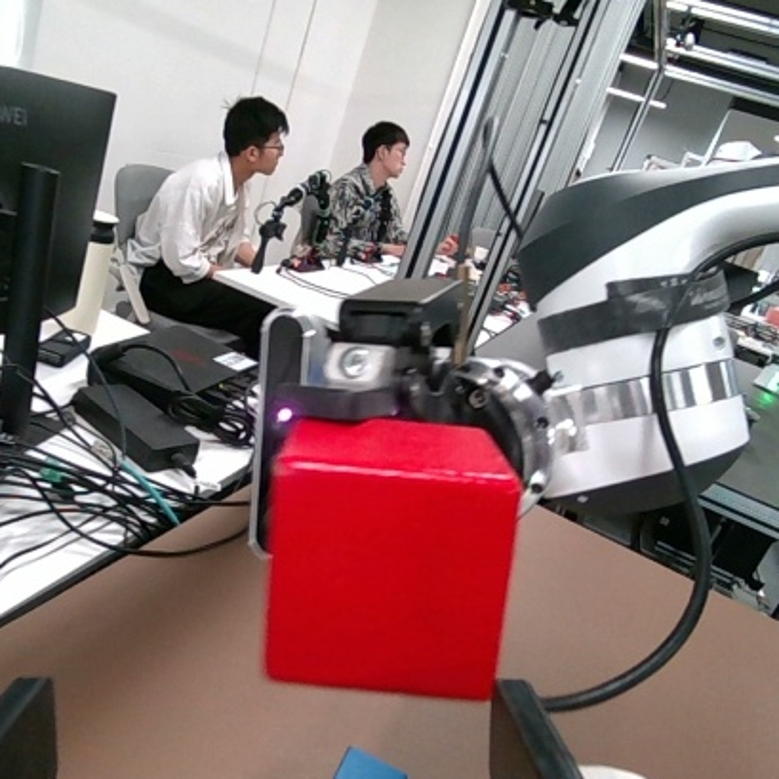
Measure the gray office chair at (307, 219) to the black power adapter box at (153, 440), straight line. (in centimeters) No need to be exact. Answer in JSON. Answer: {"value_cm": 176}
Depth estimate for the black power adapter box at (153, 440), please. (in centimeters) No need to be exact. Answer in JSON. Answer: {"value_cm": 99}
